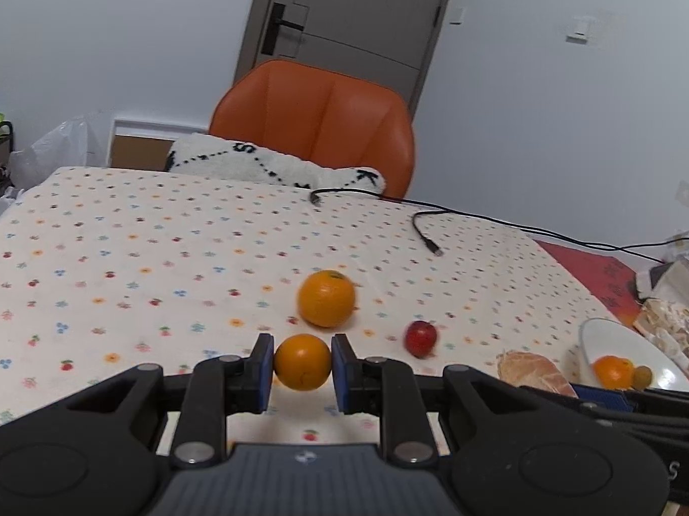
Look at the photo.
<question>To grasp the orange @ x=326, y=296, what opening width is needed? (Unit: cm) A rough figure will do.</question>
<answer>4 cm</answer>
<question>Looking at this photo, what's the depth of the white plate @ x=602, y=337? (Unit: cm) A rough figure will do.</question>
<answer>27 cm</answer>
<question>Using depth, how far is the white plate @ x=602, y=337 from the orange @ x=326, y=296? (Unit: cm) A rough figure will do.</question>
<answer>28 cm</answer>
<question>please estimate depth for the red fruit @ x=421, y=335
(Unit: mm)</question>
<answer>239 mm</answer>
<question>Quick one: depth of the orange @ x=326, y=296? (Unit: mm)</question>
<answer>234 mm</answer>
